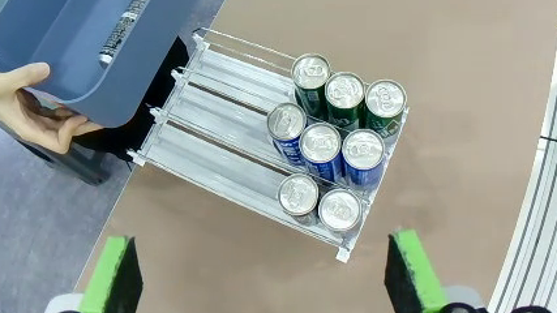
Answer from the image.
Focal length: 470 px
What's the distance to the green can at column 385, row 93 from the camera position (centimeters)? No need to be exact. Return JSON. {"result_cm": 58}
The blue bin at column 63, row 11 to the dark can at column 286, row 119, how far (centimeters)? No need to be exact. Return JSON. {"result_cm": 33}
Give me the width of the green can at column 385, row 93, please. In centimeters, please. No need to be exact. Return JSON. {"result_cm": 5}
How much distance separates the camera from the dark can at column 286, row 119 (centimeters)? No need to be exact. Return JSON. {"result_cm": 59}
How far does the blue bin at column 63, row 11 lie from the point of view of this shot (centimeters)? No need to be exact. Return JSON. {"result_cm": 59}
